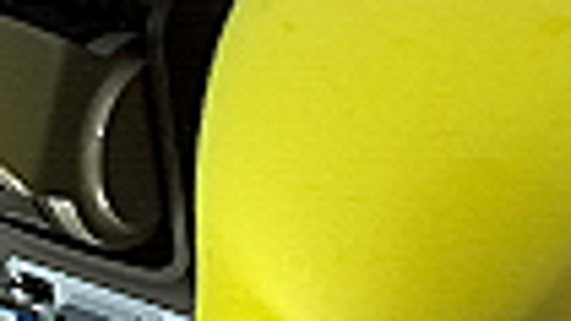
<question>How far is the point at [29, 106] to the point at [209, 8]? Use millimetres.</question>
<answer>approx 102mm</answer>
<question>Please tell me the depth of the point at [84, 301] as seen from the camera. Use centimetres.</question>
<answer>42.1cm.</answer>
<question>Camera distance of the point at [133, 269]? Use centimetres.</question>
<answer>About 34.8cm.</answer>
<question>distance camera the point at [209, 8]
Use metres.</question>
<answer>0.253m from the camera.</answer>
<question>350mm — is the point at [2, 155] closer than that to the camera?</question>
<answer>Yes.</answer>
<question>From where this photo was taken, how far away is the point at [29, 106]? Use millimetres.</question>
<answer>Approximately 206mm.</answer>
